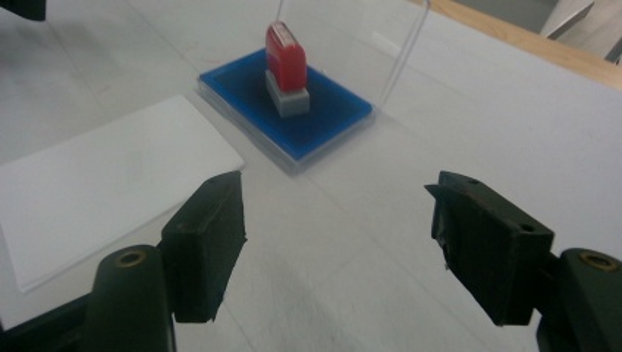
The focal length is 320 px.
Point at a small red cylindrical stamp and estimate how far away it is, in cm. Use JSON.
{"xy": [283, 49], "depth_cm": 22.0}
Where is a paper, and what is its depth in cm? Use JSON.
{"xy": [85, 189], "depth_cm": 21.7}
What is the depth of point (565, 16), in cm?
148.7
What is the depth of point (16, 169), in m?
0.23
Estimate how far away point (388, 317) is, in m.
0.17
